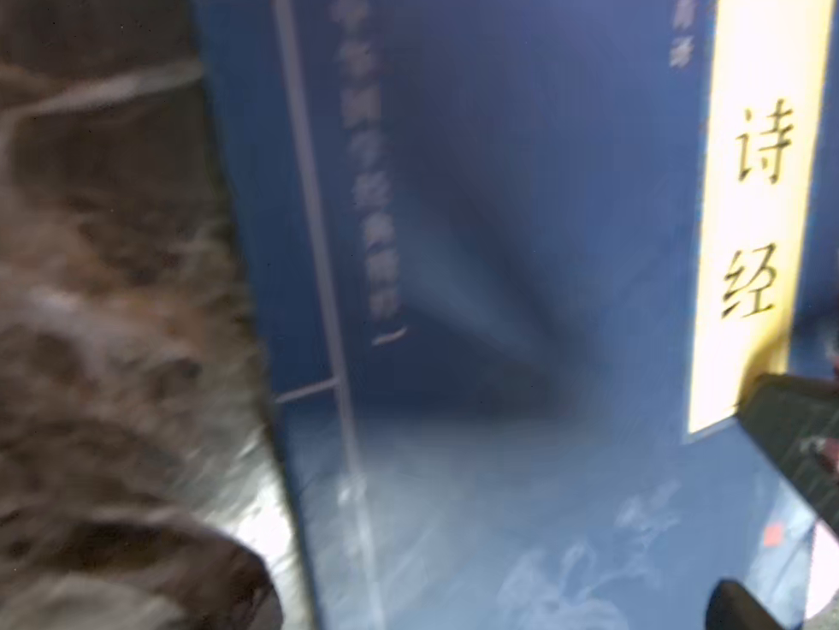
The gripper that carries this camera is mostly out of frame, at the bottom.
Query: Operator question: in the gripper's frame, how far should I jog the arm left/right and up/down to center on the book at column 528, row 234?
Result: right by 0.3 in / up by 2.0 in
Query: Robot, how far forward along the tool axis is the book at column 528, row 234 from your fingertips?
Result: 1.2 in
